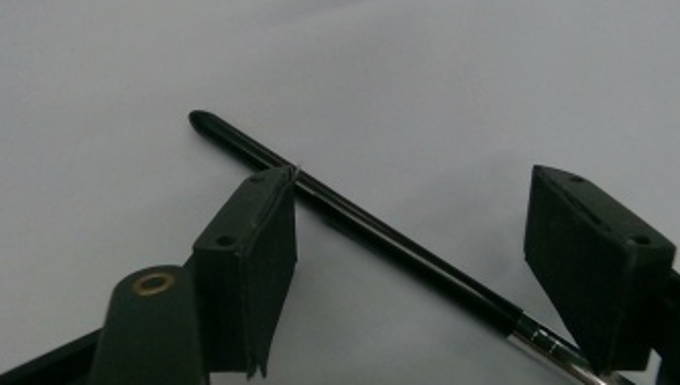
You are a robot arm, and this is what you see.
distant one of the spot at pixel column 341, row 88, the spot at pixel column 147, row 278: the spot at pixel column 341, row 88
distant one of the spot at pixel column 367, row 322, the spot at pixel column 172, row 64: the spot at pixel column 172, row 64
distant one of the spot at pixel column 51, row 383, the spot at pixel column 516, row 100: the spot at pixel column 516, row 100
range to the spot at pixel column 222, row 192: 0.125 m
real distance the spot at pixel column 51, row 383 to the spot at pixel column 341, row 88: 0.102 m
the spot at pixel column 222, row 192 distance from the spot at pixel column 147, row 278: 0.059 m
